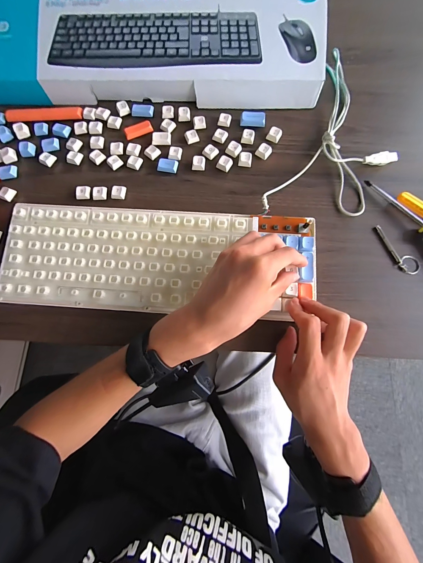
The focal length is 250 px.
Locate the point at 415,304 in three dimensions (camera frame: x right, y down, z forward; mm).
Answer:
(262, 28, 329)

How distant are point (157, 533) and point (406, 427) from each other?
1.110 meters

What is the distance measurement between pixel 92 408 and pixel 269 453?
0.895 ft

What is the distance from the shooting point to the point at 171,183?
358 millimetres

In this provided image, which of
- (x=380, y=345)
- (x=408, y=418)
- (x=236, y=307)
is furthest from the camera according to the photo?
(x=408, y=418)

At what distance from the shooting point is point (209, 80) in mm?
349

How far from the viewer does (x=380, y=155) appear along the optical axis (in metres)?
0.354

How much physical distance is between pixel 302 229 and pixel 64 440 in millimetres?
353

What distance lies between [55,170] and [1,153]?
0.247 feet

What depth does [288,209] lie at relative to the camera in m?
0.348

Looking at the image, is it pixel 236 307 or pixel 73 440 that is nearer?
pixel 236 307

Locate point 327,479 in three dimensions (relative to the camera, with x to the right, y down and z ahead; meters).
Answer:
(0.123, 0.208, 0.277)

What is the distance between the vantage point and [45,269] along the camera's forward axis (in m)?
0.310

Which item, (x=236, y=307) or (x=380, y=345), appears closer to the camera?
(x=236, y=307)

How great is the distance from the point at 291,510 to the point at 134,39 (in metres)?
0.867

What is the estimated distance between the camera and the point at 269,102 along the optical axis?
1.229ft

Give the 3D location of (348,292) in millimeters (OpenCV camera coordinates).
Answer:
(176, 13, 328)

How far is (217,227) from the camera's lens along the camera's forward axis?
318mm

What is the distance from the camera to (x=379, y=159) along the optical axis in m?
0.353

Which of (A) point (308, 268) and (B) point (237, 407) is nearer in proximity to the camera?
(A) point (308, 268)

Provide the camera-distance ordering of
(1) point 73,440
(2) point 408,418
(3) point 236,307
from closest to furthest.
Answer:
(3) point 236,307 < (1) point 73,440 < (2) point 408,418

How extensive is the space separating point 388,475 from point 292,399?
1042 millimetres

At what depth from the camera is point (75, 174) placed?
0.365 metres
